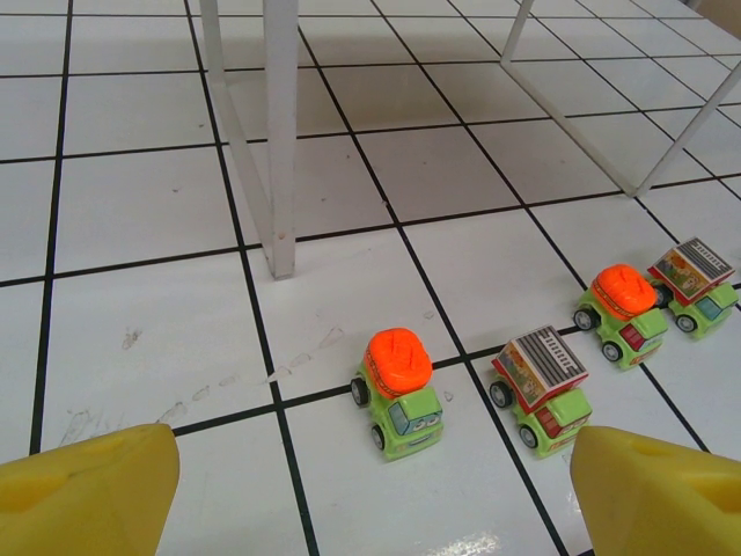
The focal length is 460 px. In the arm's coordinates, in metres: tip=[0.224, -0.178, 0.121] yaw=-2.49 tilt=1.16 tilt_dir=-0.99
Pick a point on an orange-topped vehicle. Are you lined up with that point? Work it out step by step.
Orange-topped vehicle: at (400, 395)
Spot straight below the gripper: (325, 547)
Gap right in the image ≈ 0.026 m
Gap up in the image ≈ 0.053 m
Image right, in the arm's axes = (cos(yaw), sin(yaw)) = (cos(-2.49), sin(-2.49)) = (-0.795, -0.606)
Image up, in the arm's axes = (-sin(yaw), cos(yaw)) = (0.606, -0.795)
Move = gap right × image right + gap up × image up = 0.026 × (-0.795, -0.606) + 0.053 × (0.606, -0.795) = (0.011, -0.058) m
Goal = tip + move = (0.224, -0.178) + (0.011, -0.058) = (0.235, -0.236) m
Length of the move = √(0.011² + (-0.058)²) = 0.059 m
Lined up (within 0.02 m)? 0.059 ≥ 0.02, so no
